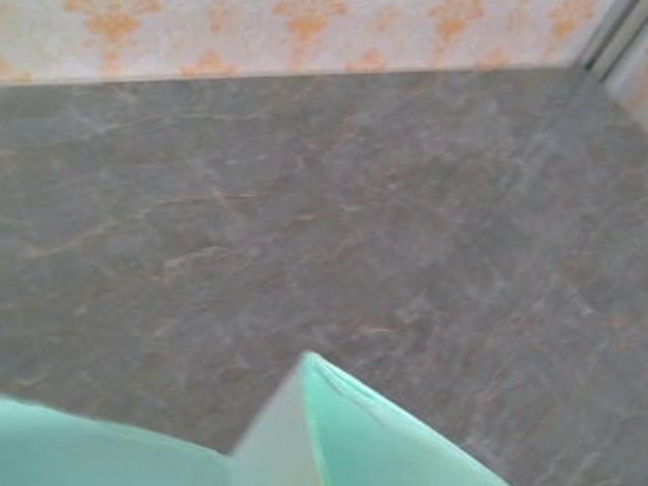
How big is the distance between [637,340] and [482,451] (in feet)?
0.52

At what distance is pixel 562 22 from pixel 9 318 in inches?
21.89

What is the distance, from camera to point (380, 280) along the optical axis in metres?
0.39

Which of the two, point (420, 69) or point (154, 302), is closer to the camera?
point (154, 302)

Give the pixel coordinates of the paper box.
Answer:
(54, 470)

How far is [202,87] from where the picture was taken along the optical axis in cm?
45.7

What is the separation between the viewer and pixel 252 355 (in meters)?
0.33

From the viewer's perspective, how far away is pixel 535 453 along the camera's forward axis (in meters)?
0.34

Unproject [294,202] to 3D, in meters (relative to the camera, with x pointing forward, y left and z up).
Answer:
(0.409, 0.018, 0.025)

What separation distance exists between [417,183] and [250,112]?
0.12 meters

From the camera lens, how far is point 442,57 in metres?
0.59

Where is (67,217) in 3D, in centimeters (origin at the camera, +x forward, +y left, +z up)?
(35.0, 13.6, 1.3)

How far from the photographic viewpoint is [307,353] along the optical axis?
13.32 inches

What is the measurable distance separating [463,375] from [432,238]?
101mm

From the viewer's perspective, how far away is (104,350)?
0.30 m

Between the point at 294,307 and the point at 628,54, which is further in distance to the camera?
the point at 628,54

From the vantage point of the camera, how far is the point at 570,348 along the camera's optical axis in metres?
0.40

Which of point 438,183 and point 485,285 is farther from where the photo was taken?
point 438,183
